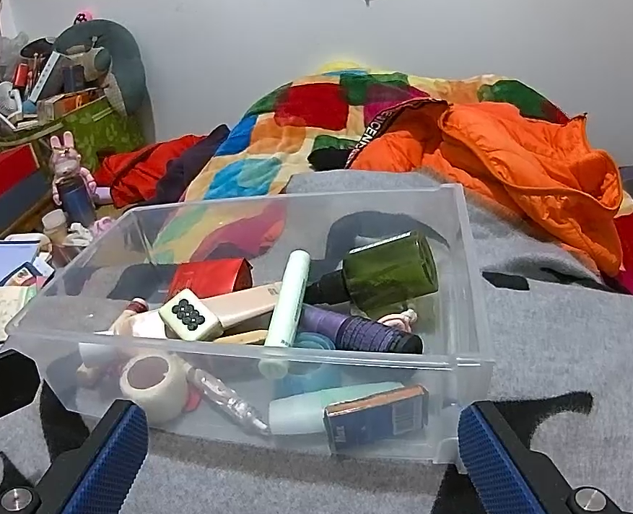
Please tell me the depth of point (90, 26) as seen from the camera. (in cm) 162.2 cm
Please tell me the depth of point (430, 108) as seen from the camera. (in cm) 55.1 cm
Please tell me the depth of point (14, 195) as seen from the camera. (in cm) 108.3 cm
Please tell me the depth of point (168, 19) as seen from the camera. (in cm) 164.9 cm
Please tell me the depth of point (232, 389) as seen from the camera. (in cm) 18.8 cm
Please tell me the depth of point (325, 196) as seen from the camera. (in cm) 29.9 cm
